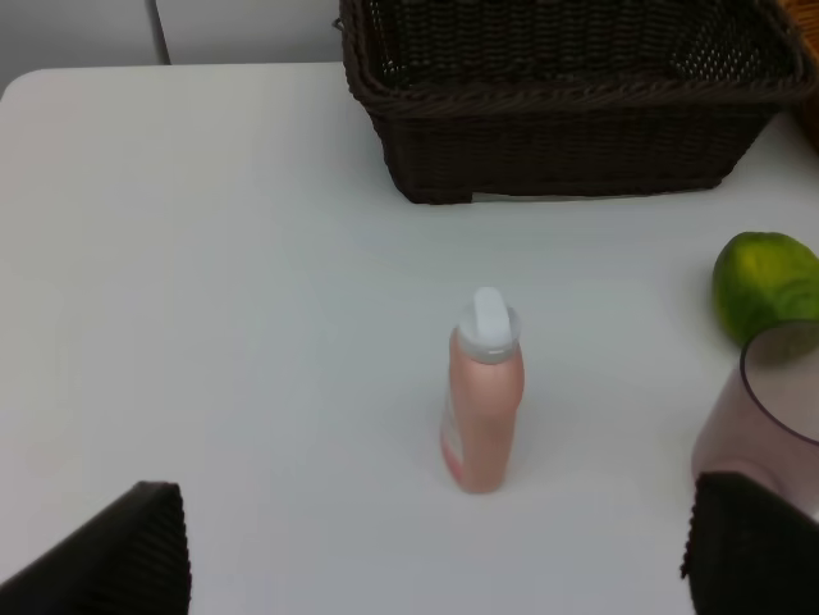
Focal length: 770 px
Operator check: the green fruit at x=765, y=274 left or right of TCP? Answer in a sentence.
The side of the gripper that the green fruit at x=765, y=274 is on is the right.

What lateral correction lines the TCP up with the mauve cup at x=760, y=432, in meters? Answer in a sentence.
With respect to the gripper tips, the lateral displacement of the mauve cup at x=760, y=432 is 0.145 meters right.

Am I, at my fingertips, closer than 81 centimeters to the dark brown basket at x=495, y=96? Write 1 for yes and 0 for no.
1

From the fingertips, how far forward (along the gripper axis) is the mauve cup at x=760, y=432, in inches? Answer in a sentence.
Moving straight along its axis, the tool tip reaches the level of the mauve cup at x=760, y=432 after 7.3 inches.

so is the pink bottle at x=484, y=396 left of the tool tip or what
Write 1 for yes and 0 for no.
0

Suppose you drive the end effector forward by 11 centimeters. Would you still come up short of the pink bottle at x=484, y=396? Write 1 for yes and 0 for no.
1

